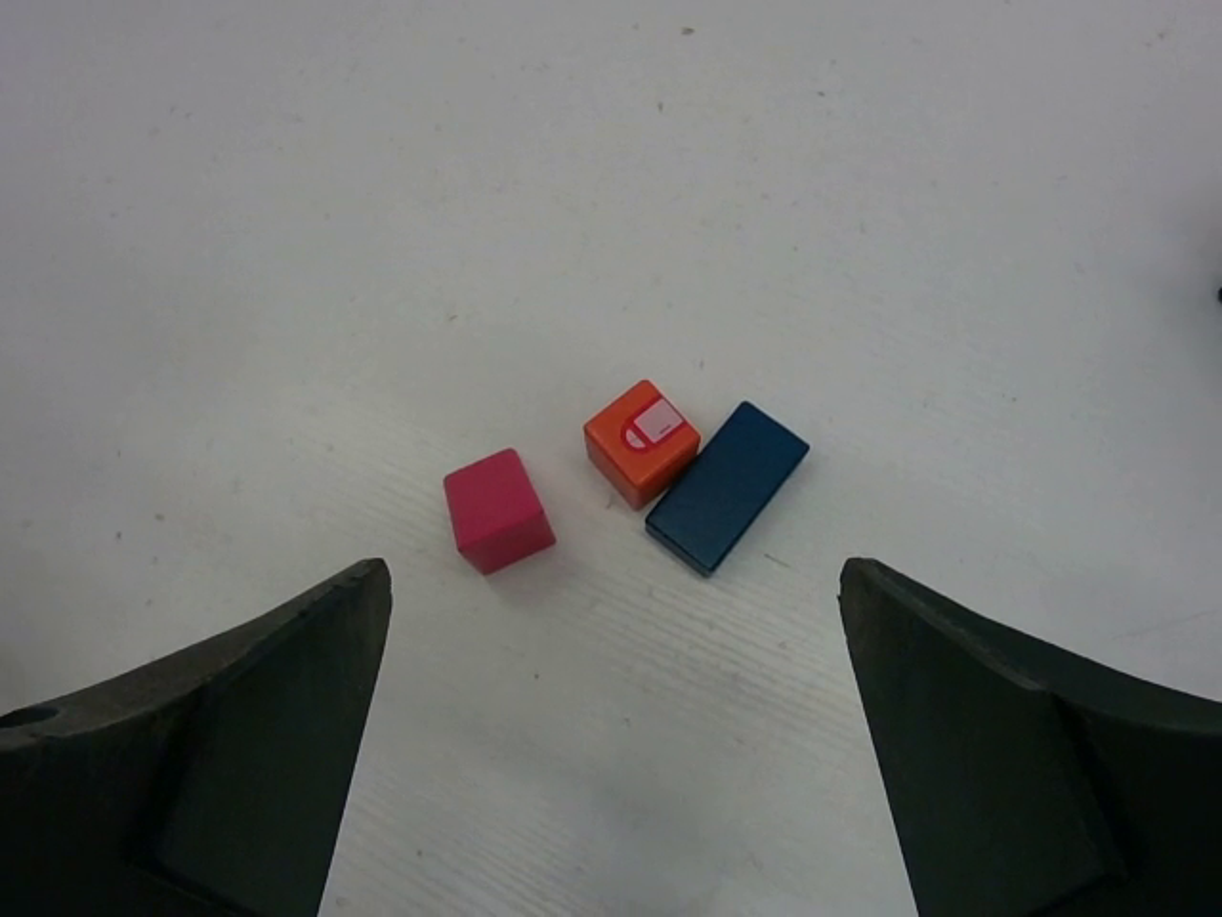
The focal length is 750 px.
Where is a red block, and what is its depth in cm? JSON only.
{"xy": [499, 516], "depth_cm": 24.0}
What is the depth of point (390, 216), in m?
0.321
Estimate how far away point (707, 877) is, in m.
0.234
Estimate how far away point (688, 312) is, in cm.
30.1
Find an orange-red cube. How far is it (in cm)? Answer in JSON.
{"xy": [638, 440], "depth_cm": 25.2}
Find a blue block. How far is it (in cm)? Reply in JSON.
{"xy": [753, 453], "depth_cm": 26.6}
